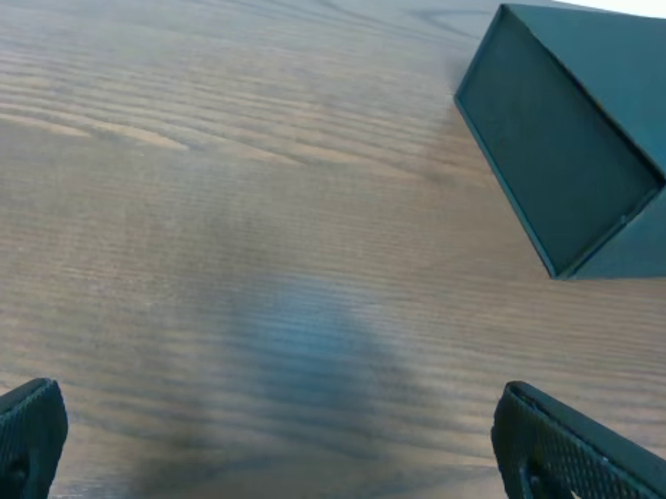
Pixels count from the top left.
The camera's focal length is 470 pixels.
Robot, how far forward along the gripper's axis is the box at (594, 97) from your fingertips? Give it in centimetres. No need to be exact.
Estimated 19 cm.
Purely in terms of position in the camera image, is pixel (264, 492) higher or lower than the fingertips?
In the camera image, pixel (264, 492) appears lower than the fingertips.
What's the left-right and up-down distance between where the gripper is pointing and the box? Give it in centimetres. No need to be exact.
Move 17 cm to the right and 3 cm up to align with the box.
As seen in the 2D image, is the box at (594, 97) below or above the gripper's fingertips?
The box at (594, 97) appears above the gripper's fingertips in the 2D image.
